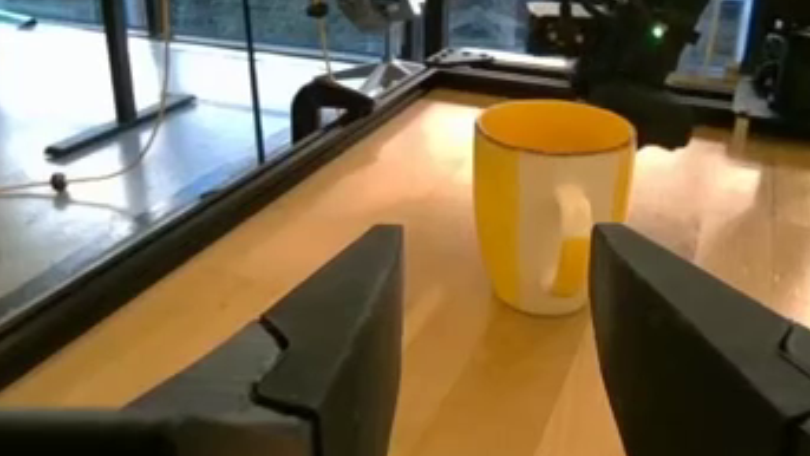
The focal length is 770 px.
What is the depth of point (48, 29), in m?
4.555
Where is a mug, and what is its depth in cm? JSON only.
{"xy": [530, 246], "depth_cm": 40.0}
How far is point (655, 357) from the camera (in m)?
0.081
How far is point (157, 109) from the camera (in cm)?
321.7
